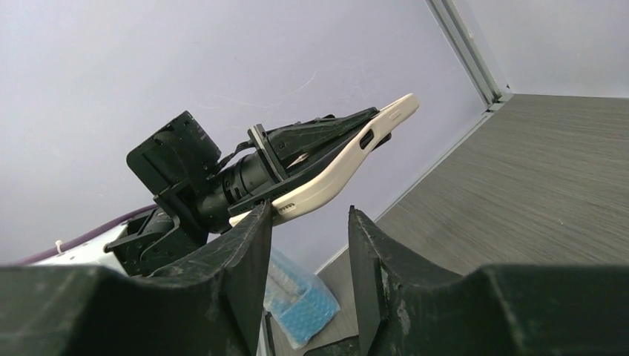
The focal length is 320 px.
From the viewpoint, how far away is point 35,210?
588mm

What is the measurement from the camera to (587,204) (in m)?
0.40

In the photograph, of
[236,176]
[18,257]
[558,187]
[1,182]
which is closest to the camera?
[236,176]

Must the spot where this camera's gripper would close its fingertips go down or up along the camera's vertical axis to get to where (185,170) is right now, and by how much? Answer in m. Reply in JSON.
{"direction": "up", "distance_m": 0.024}

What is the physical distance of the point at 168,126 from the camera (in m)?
0.28

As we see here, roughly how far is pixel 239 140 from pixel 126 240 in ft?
1.22

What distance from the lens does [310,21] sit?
608 mm

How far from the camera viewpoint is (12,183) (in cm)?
56.7

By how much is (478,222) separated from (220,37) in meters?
0.54

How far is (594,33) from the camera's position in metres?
0.47

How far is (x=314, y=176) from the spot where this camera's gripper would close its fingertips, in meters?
0.06

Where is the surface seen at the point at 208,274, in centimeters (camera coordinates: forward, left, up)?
(7.0, 2.4, -2.1)

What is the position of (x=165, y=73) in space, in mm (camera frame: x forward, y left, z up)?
(574, 272, 191)

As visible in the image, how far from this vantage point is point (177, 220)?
0.29m

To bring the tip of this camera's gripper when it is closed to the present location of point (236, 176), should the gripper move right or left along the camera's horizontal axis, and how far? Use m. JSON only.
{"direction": "left", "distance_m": 0.068}

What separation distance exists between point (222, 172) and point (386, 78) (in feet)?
1.60

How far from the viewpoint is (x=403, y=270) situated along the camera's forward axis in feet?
0.25

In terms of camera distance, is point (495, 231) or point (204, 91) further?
point (204, 91)

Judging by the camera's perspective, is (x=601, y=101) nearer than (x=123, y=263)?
No

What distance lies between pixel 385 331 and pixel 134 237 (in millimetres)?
292

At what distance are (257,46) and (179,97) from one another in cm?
17.3

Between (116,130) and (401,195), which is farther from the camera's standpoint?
(401,195)

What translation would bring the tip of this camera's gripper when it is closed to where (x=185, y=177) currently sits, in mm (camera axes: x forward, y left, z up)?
(136, 114, 18)

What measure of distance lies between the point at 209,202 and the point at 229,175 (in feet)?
0.11

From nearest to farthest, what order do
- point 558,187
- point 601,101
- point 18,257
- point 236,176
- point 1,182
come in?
point 236,176 → point 558,187 → point 601,101 → point 1,182 → point 18,257

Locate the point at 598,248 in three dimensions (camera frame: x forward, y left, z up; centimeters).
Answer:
(36.0, -32.0, -7.9)

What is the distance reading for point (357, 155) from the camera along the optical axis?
204 mm
